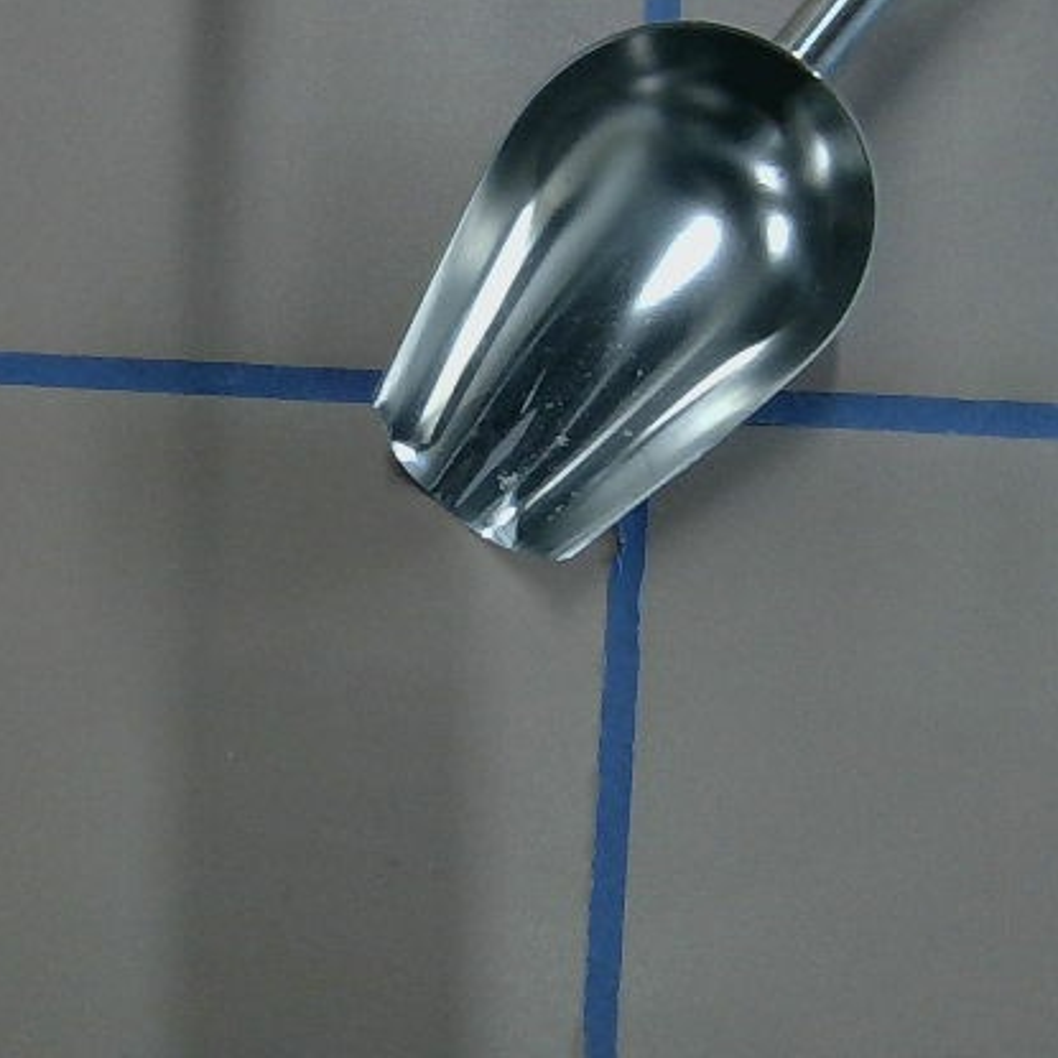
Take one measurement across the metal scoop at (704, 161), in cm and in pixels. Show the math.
Physical size ≈ 9.1 cm
Edges: (546, 82), (870, 244)
Size in pixels = sqrt((870 - 546)^2 + (244 - 82)^2) = 362 px
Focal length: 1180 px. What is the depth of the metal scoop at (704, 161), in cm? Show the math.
Distance from the camera = focal length * physical size / size in pixels = 1180 * 9.1 / 362 = 29.7 cm
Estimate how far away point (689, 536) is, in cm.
33.6
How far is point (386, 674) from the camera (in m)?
0.35
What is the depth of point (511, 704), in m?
0.34
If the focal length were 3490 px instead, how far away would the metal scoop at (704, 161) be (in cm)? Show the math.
Distance from the camera = focal length * physical size / size in pixels = 3490 * 9.1 / 362 = 87.7 cm
